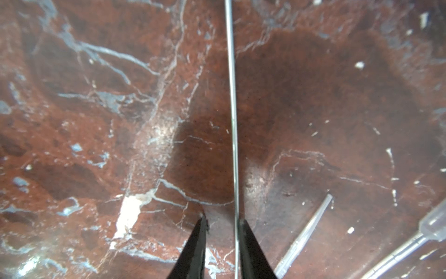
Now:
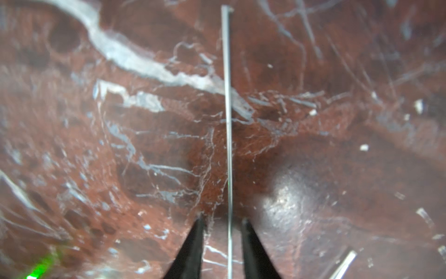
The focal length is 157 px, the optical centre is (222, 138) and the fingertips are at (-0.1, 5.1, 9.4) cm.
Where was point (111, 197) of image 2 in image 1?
[14, 93]
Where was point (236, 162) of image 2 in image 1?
[212, 61]
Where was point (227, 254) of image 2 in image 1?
[185, 192]
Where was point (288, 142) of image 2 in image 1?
[281, 40]
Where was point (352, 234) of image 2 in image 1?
[323, 172]
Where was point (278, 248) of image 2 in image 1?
[247, 187]
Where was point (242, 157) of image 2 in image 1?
[221, 53]
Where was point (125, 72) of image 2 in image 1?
out of view
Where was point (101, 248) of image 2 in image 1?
[1, 177]
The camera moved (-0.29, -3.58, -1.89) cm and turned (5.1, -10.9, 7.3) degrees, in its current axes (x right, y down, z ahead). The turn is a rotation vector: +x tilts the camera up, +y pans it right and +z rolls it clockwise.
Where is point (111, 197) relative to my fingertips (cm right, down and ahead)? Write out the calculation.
Same point in image 1: (14, 93)
Lens distortion: small, but non-square pixels can throw off triangulation
Depth by eye ≈ 10.0 cm
Right of the camera ≈ -7.0 cm
Down from the camera ≈ 3.5 cm
Offset = (right, down, depth) - fingertips = (-7.0, 3.5, 10.0) - (-0.1, 5.1, 9.4) = (-6.9, -1.6, 0.6) cm
If I closed now, would that point be between the fingertips? no
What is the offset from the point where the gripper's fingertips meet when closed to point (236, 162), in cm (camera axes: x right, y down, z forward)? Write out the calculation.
Same point in image 1: (212, 61)
Lens distortion: small
Without the rotation = (212, 61) rotated by (-5.1, 10.9, -7.3) degrees = (233, 78)
Parallax in y = 78 - 162 = -84 px
Pixels from centre = 78 - 138 = -60 px
Depth = (focal length · move down - pixels from centre · move ahead) / parallax = (157 · (-3.58) - (-60) · (-1.89)) / (-84) = (-562.06 - 113.4) / (-84) = -675.46 / (-84) = 8.0 cm
Right of the camera = (x - centre x) · depth / focal length = (236 - 222) · 8.0 / 157 = 0.7 cm
Down from the camera = (y - centre y) · depth / focal length = (162 - 138) · 8.0 / 157 = 1.2 cm
Offset = (right, down, depth) - fingertips = (0.7, 1.2, 8.0) - (-0.1, 5.1, 9.4) = (0.8, -3.9, -1.4) cm
If I closed now, would that point be between the fingertips? no
